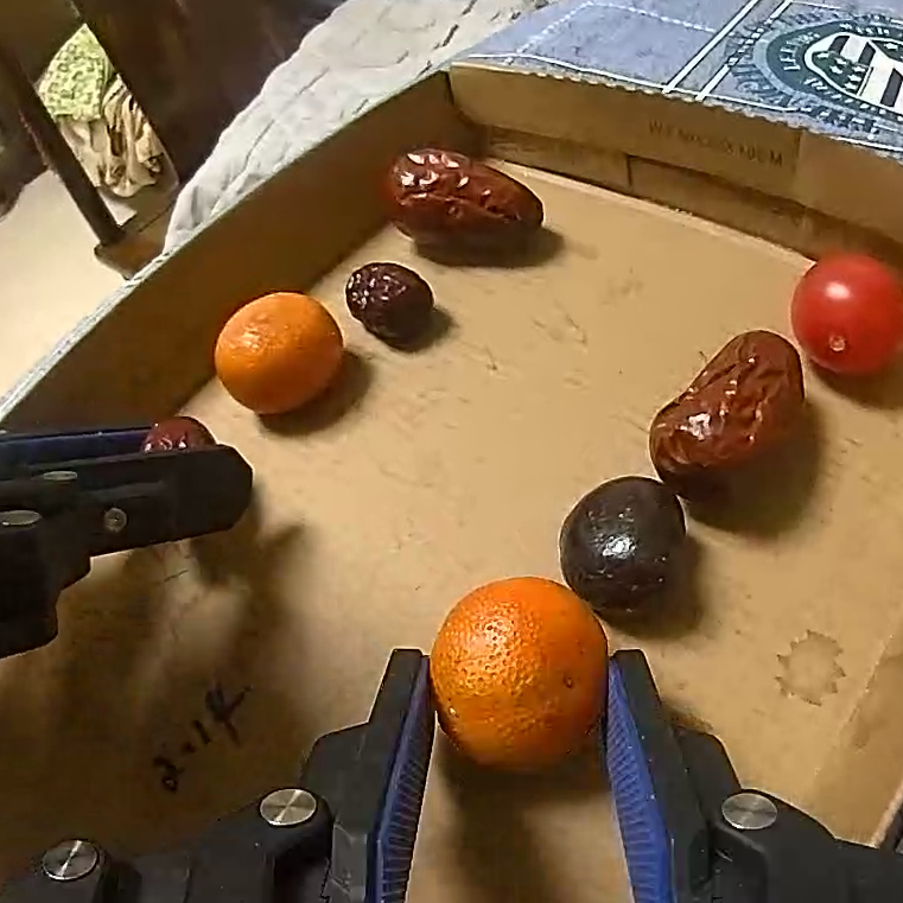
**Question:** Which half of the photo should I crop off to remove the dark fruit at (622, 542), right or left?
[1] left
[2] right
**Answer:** 2

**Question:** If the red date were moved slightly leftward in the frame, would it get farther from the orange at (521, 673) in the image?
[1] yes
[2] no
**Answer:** 2

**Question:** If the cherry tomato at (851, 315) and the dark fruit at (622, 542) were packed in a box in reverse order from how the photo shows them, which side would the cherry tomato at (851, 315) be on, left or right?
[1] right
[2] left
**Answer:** 2

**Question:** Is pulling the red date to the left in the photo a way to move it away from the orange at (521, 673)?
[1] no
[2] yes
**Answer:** 1

